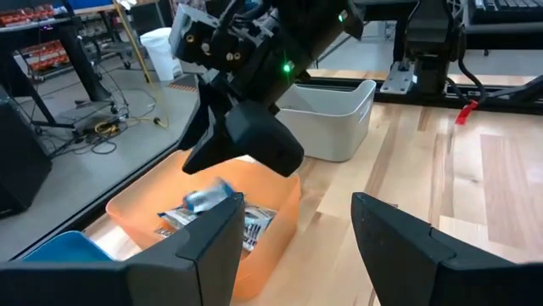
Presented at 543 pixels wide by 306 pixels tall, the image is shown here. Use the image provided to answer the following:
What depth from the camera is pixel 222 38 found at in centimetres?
19.7

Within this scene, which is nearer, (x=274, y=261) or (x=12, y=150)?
(x=274, y=261)

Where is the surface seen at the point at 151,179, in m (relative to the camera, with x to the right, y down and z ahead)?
(-0.151, 0.030, 0.339)

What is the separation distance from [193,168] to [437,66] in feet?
1.503

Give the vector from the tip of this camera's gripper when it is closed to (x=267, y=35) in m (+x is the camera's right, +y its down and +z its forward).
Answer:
(-0.015, -0.114, 0.108)

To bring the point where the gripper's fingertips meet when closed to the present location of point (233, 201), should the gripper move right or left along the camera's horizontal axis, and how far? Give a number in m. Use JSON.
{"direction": "left", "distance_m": 0.024}

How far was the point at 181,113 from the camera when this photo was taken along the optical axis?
9.209 feet

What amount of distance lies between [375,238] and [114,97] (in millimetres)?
3914

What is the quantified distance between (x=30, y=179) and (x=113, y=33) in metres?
2.921

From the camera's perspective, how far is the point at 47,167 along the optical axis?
2.196 metres

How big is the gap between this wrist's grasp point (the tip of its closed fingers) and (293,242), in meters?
0.207

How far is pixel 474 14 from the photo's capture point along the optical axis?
0.684 meters

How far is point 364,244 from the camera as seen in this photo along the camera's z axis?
93mm

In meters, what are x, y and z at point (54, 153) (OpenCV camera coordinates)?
(-1.945, -0.018, 2.412)

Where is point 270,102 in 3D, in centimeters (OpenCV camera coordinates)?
(-0.3, -4.8, 24.7)

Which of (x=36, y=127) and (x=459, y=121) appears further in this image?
(x=36, y=127)

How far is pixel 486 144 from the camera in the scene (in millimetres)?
396

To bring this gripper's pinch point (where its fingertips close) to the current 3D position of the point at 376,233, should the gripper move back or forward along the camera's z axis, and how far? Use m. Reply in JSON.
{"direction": "back", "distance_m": 0.025}

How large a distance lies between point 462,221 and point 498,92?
30.6cm

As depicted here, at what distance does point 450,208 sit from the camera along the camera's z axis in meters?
0.310

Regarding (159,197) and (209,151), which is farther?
(159,197)

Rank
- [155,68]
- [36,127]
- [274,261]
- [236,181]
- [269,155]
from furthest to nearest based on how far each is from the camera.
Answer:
1. [155,68]
2. [36,127]
3. [236,181]
4. [274,261]
5. [269,155]

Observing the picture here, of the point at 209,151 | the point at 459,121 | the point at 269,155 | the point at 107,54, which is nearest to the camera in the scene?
the point at 269,155

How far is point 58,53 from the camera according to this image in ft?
13.485

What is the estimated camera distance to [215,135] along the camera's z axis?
0.237 m

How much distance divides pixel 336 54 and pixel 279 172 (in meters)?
3.764

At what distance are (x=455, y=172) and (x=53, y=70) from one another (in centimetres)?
537.1
